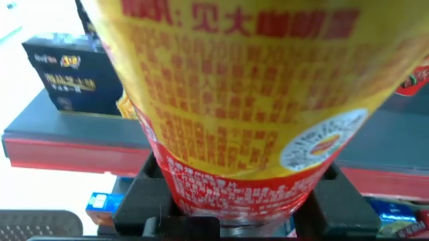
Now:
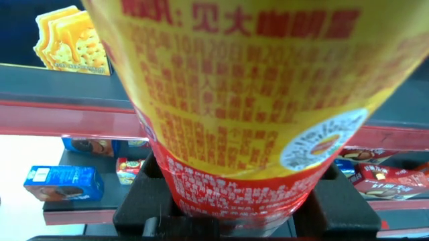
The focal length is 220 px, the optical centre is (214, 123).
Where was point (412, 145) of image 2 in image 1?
out of view
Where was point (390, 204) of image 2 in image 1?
out of view
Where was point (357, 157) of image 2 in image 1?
[418, 202]
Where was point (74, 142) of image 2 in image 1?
hidden
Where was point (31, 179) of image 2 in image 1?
[92, 204]
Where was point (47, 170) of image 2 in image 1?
[105, 197]
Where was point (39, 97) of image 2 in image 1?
[117, 143]
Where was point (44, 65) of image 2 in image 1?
[121, 116]
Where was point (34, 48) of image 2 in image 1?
[117, 103]
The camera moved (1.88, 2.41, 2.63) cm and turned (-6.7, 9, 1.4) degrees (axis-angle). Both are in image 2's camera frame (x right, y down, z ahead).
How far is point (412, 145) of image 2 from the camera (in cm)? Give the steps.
Match in image 1: out of view, so can't triangulate
Depth by eye ~ 35.1 cm
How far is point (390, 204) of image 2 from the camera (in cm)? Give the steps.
Match in image 1: out of view, so can't triangulate
Depth by eye ~ 70.9 cm
